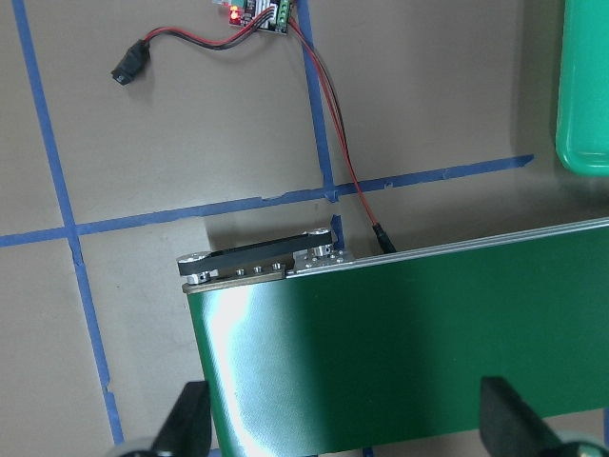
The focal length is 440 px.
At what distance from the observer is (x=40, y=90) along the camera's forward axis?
15.07 inches

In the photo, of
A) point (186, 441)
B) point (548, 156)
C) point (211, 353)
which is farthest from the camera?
point (548, 156)

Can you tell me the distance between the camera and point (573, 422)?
1.417ft

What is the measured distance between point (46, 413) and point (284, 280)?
0.29 metres

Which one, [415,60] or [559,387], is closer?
[559,387]

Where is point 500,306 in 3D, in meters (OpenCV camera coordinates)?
(0.148, 0.058, 0.337)

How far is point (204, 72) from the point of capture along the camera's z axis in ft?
1.25

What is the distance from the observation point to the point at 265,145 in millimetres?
391

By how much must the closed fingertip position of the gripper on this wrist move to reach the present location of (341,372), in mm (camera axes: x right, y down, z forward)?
(14, 53, 183)

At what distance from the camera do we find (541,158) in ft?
1.30

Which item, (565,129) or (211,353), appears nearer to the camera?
(211,353)

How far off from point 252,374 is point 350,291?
0.10 metres

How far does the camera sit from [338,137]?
391mm

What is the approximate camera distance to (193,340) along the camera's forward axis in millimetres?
417

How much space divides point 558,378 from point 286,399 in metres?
0.21

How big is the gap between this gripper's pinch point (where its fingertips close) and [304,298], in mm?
176

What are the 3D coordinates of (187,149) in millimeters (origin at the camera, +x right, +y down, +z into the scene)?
(-106, -71, 391)

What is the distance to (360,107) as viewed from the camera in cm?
38.7

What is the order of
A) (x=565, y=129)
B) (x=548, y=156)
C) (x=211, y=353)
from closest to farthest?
(x=211, y=353), (x=565, y=129), (x=548, y=156)

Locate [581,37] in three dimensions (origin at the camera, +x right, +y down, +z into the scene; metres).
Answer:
(0.236, -0.165, 0.376)

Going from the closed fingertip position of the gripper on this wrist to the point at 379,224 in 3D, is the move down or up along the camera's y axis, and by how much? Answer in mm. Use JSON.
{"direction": "up", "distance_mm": 63}

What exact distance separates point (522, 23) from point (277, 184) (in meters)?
0.25

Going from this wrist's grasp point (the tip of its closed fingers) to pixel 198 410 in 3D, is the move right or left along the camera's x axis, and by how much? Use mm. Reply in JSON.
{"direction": "left", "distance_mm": 45}

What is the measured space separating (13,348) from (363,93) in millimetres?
402

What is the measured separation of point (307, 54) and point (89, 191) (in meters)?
0.23

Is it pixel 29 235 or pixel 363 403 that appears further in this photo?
pixel 29 235

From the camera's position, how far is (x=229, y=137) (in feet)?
1.28
